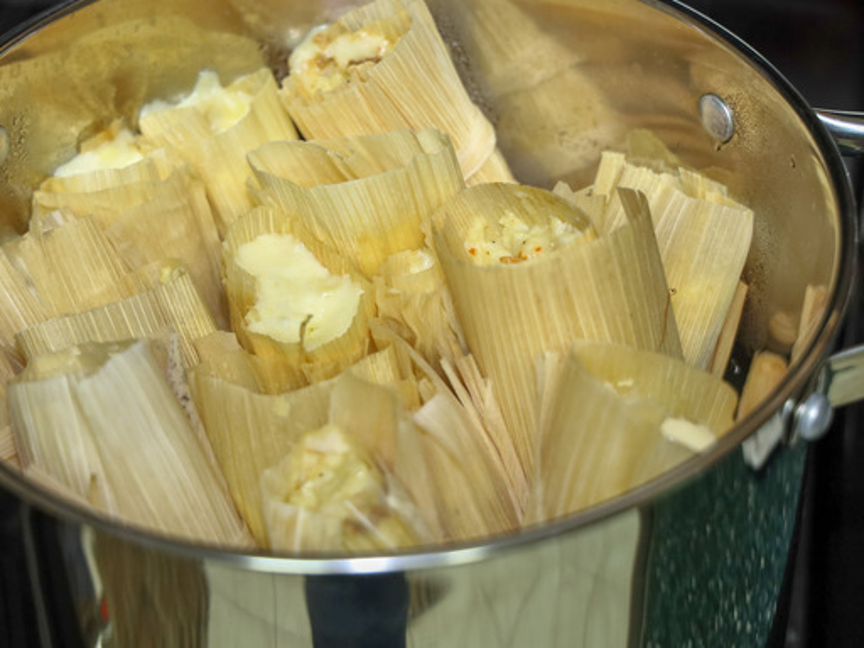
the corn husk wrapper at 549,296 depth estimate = 550 mm
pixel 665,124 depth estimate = 642 mm
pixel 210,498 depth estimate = 547 mm
